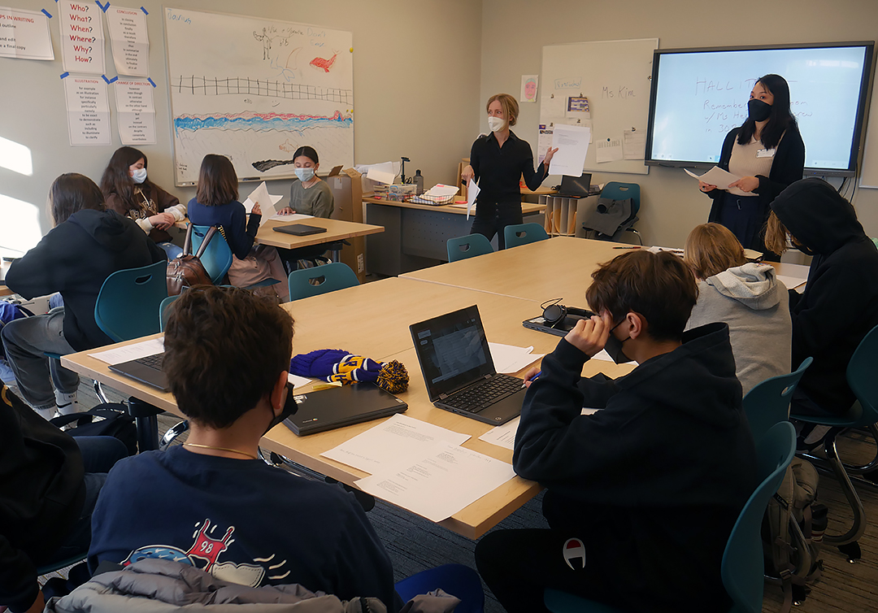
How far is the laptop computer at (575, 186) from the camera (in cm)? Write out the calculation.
Opposite edges: (559, 186), (590, 186)
Actual span ≈ 32.0 cm
Apparent span = 590 - 559 = 31 px
Focal length ≈ 650 px
Distance = focal length * actual span / apparent span = 650 * 32.0 / 31 = 671.0 cm
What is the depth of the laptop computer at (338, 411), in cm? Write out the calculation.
Opposite edges: (284, 425), (400, 399)
Actual span ≈ 29.6 cm
Apparent span = sqrt((400 - 284)^2 + (425 - 399)^2) = 119 px
Distance = focal length * actual span / apparent span = 650 * 29.6 / 119 = 161.7 cm
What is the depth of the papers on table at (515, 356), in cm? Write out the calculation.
Opposite edges: (489, 349), (543, 355)
Actual span ≈ 16.8 cm
Apparent span = sqrt((543 - 489)^2 + (355 - 349)^2) = 54 px
Distance = focal length * actual span / apparent span = 650 * 16.8 / 54 = 202.2 cm
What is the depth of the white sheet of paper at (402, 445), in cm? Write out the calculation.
Opposite edges: (321, 454), (470, 436)
Actual span ≈ 33.7 cm
Apparent span = sqrt((470 - 321)^2 + (454 - 436)^2) = 150 px
Distance = focal length * actual span / apparent span = 650 * 33.7 / 150 = 146.0 cm
